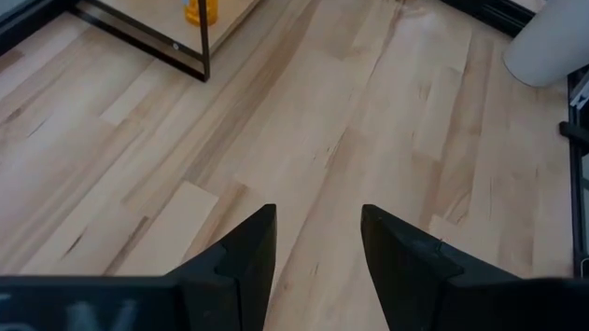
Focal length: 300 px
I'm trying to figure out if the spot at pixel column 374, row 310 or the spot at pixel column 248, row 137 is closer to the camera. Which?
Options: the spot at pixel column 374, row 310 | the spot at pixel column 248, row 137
the spot at pixel column 374, row 310
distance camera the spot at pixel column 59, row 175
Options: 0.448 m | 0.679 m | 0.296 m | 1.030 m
0.296 m
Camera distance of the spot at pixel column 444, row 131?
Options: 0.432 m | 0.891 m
0.432 m
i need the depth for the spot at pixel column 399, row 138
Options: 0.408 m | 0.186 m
0.408 m
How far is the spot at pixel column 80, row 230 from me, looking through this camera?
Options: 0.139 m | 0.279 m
0.279 m
